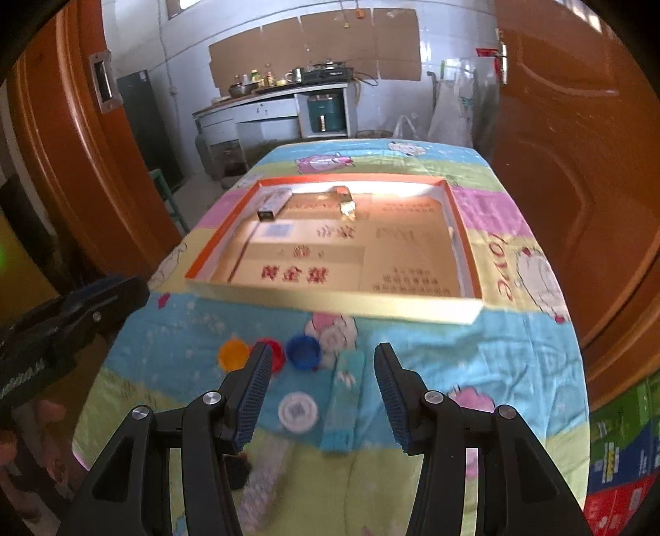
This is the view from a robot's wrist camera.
How far off is the slim white-and-black box located at (273, 203) from whoever took this picture (millimetres)? Roughly is fine.
357 mm
How distant is the gold bar located at (345, 199) from the slim white-and-black box located at (273, 203) (millimetres)? Roughly is fine.
108 mm
What's the z-distance of the white cap located at (298, 411) from the camera (millimetres)? Roughly is fine.
167 mm
Depth check: is the gold bar located at (345, 199) in front of the blue cap located at (303, 351) from the camera's point of view?
No
Distance of the patterned cloth located at (516, 363) from the lens (millimetres)? Roughly is fine.
170 mm
I want to know how far the shallow orange-rimmed tray located at (462, 243) is from the camera. (in millimetres) Roughly is fine.
246 mm
the depth at the orange cap located at (233, 353) (millimetres)? Roughly is fine.
209 mm
